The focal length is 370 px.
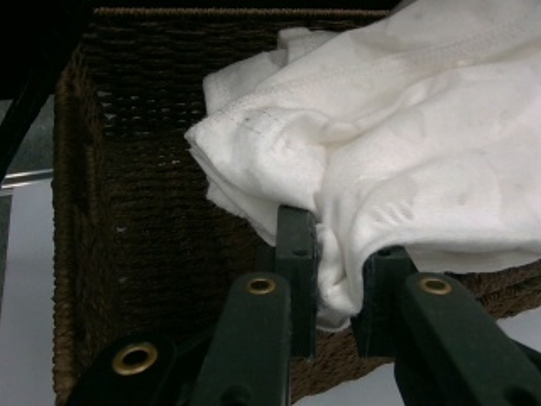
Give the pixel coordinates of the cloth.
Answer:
[477,134]

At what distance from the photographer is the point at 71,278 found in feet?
0.45

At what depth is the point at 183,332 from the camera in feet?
0.80

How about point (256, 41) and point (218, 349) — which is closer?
point (218, 349)

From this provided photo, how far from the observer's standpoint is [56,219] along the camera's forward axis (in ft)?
0.50

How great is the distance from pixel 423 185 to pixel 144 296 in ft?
0.71

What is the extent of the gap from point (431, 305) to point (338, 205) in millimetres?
36

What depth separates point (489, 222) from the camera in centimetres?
9.0

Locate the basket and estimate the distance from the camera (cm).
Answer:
(149, 229), 28.9 cm

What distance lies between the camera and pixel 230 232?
29.5cm

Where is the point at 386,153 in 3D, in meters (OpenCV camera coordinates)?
(0.032, -0.014, 0.099)

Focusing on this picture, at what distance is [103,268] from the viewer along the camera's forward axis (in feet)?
0.64

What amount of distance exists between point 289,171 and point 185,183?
0.24 meters

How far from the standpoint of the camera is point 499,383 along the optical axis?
0.05m

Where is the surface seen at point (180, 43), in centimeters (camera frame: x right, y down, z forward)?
(-7.1, -12.8, 29.7)

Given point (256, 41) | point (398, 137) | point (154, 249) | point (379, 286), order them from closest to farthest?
point (379, 286), point (398, 137), point (154, 249), point (256, 41)

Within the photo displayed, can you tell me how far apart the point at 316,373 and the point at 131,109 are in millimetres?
263

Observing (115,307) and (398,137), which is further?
(115,307)

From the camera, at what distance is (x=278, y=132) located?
10.4cm
